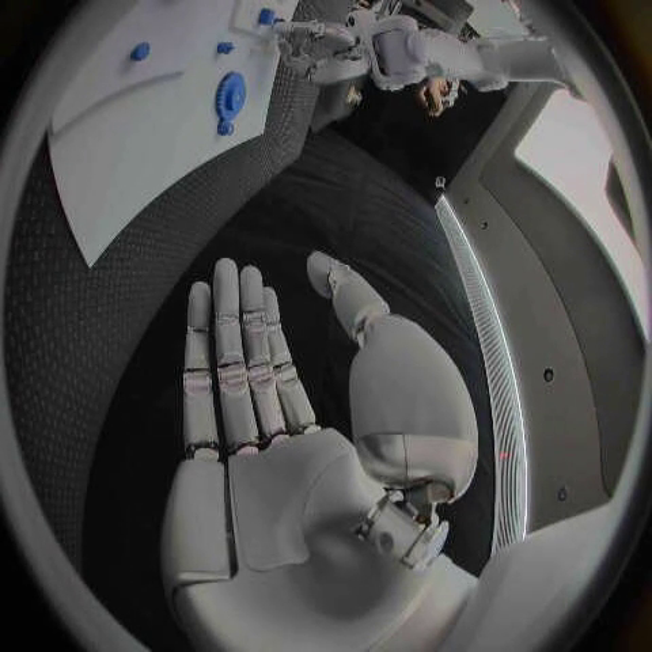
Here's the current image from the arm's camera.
Is pixel [351, 198] more distant from the camera than 65 centimetres? Yes or no?
yes
Is pixel [208, 163] more distant from the camera than 9 centimetres? Yes or no?
yes
Is pixel [481, 285] more distant from the camera than 60 centimetres? Yes or no?
yes
Is pixel [196, 182] more distant from the camera than 40 centimetres? Yes or no?
no
